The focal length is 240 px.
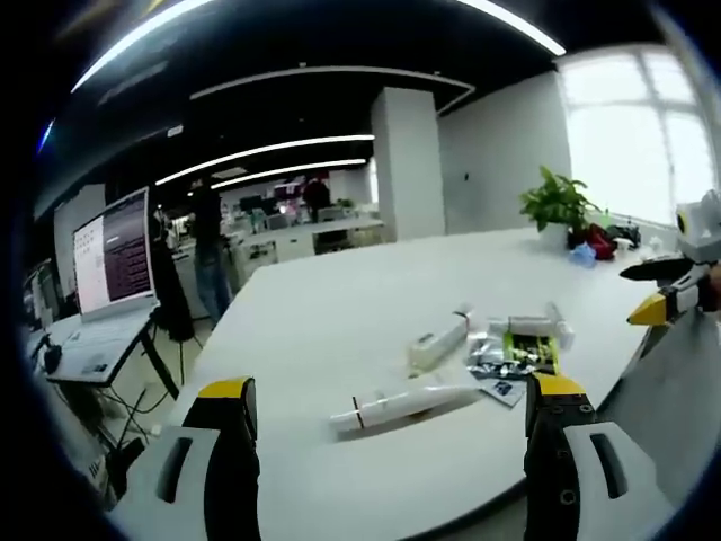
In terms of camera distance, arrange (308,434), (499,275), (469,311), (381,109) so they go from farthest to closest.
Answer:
(381,109)
(499,275)
(469,311)
(308,434)

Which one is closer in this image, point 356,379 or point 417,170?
point 356,379

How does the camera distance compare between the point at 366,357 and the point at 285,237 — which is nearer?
the point at 366,357

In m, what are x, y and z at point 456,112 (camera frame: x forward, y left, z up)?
(2.808, -1.088, 2.474)

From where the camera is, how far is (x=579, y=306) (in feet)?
1.374

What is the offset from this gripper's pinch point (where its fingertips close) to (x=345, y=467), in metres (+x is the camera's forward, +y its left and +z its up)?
(0.063, 0.037, -0.145)

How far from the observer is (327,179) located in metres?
5.139

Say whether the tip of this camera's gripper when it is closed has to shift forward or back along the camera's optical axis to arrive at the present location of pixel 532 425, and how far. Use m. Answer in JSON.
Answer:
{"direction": "back", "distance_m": 0.053}

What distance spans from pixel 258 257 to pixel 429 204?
10.422 ft

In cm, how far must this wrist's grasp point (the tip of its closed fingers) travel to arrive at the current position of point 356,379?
22.7

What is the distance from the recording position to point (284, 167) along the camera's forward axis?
4756mm

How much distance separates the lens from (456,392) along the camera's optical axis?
257 mm

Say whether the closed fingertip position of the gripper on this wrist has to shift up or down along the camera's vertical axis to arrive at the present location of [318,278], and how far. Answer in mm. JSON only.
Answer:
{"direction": "up", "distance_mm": 48}

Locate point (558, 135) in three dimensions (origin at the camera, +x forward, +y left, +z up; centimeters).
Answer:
(160.4, -176.9, 144.4)

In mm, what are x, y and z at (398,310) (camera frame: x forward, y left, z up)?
(527, -32, -71)

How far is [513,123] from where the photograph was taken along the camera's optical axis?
2051 mm

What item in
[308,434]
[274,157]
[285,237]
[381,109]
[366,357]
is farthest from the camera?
[274,157]

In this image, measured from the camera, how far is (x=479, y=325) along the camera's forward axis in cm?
42.4

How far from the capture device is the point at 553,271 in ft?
2.130

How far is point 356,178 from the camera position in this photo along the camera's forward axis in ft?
17.793

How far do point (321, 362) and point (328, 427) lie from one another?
13.8 cm

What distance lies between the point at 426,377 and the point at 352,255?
0.858 meters

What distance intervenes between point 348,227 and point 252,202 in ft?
10.698

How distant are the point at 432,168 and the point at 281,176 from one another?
12.199ft

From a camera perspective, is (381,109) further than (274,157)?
No

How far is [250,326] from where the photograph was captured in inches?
19.64

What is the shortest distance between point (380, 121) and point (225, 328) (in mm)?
3038
